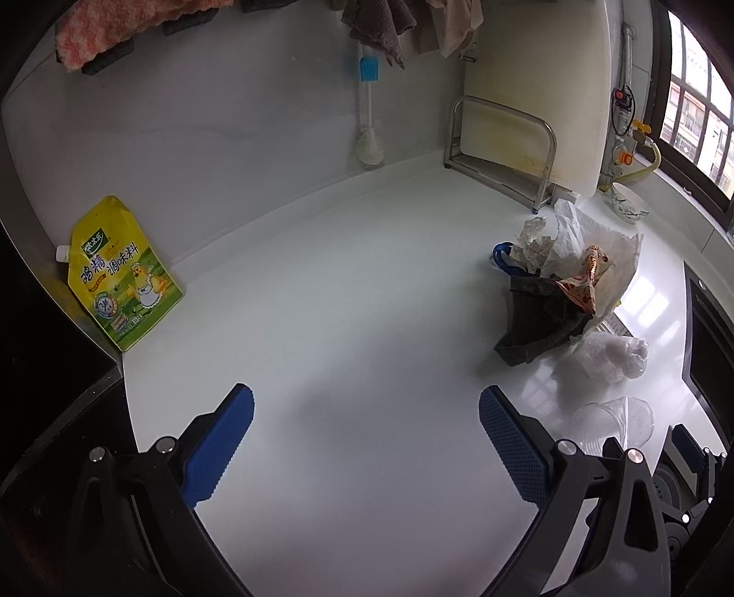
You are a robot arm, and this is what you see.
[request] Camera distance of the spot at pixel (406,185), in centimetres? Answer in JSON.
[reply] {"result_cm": 47.0}
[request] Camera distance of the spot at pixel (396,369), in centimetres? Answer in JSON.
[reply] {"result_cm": 25.6}
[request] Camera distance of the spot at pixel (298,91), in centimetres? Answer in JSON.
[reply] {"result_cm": 27.7}
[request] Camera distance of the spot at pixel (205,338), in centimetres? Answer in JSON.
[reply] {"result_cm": 28.6}
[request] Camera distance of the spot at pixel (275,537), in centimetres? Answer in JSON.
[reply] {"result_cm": 16.1}
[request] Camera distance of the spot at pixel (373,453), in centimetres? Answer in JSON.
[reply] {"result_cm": 20.9}
